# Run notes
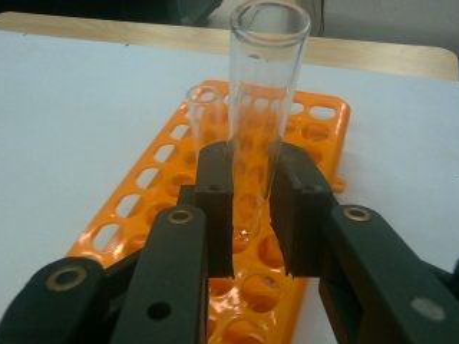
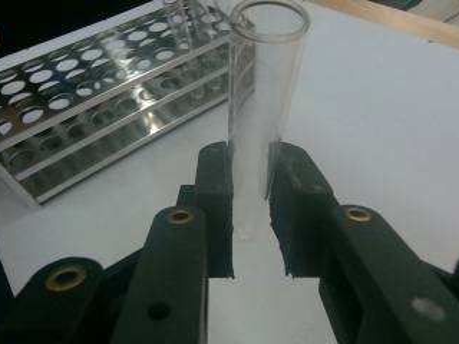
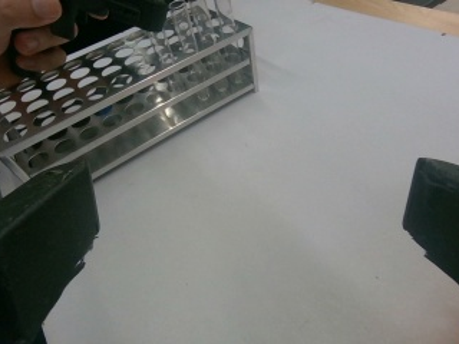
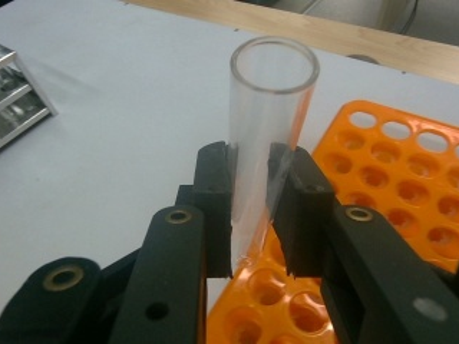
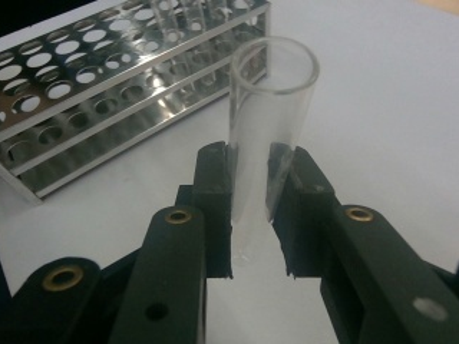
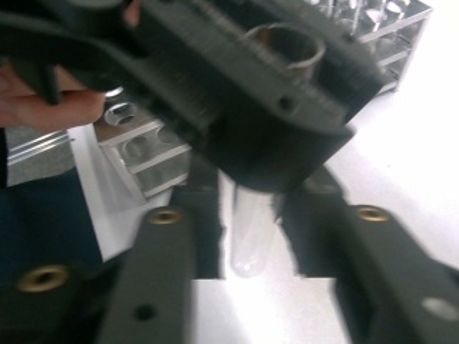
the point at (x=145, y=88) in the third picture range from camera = 292 mm
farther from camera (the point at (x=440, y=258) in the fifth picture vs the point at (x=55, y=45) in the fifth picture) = The point at (x=55, y=45) in the fifth picture
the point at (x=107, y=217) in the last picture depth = 229 mm
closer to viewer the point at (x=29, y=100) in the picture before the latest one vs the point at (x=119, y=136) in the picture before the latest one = The point at (x=29, y=100) in the picture before the latest one
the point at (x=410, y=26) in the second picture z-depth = 444 mm
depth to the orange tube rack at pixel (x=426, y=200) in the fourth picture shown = 175 mm
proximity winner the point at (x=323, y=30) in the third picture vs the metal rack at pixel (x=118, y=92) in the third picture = The metal rack at pixel (x=118, y=92) in the third picture
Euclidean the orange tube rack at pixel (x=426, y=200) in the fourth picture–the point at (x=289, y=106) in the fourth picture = 150 mm
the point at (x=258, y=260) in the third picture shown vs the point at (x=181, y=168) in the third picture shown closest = The point at (x=258, y=260) in the third picture shown
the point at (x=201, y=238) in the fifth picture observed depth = 66 mm
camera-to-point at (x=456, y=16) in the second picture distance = 1786 mm
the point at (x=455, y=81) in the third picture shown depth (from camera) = 309 mm
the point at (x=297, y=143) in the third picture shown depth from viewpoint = 285 mm
